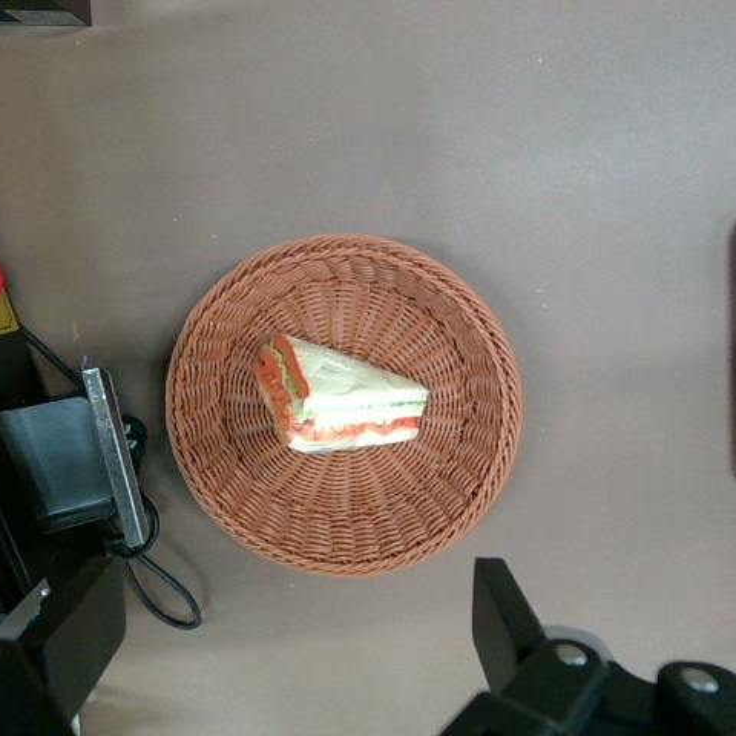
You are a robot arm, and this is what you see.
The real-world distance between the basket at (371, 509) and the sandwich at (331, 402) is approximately 17.1cm.
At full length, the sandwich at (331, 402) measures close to 14.1cm.
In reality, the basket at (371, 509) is 28.8cm wide.
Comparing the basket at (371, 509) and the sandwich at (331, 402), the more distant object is the basket.
